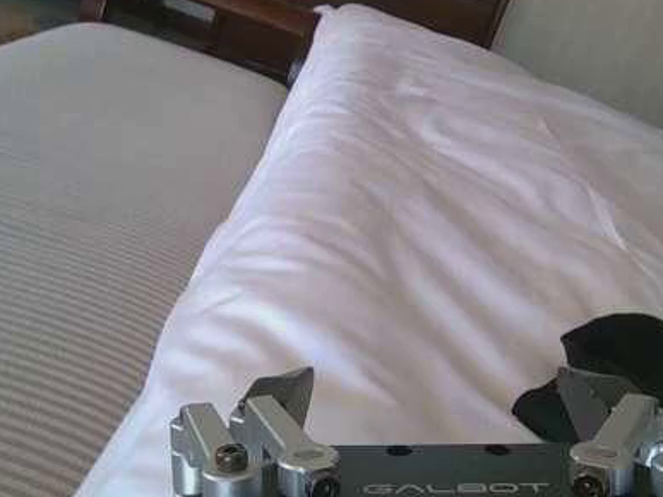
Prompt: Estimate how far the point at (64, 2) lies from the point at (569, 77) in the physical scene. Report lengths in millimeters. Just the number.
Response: 2395

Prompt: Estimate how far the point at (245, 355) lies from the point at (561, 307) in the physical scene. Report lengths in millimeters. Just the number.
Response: 225

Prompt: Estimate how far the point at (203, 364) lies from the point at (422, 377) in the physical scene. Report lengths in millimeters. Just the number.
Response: 105

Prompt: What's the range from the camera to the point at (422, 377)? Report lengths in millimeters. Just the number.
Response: 331

